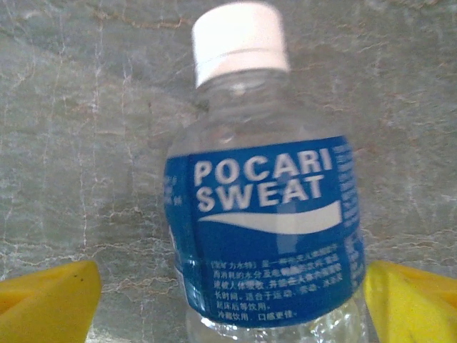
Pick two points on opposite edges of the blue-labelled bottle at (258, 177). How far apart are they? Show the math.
Real size ≈ 5.6 cm
Edges: (164, 188), (354, 166)
Apparent size = √((354 - 164)² + (188 - 166)²) = 191 px
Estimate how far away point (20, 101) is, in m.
0.116
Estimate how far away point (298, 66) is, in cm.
13.0
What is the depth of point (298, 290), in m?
0.071
